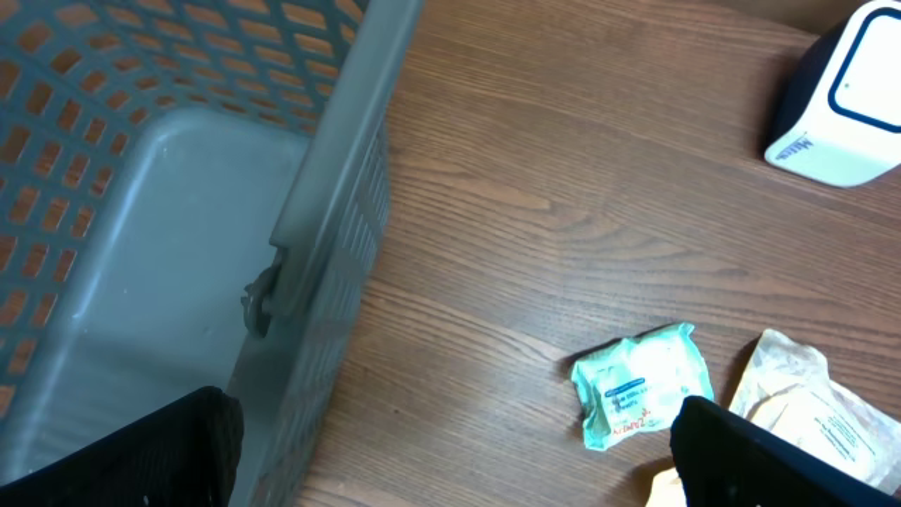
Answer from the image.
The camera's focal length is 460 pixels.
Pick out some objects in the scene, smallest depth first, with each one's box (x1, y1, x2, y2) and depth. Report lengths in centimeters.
white and blue container: [764, 0, 901, 187]; 36.0 cm
teal plastic packet: [570, 323, 714, 451]; 36.3 cm
gray plastic basket: [0, 0, 421, 506]; 39.5 cm

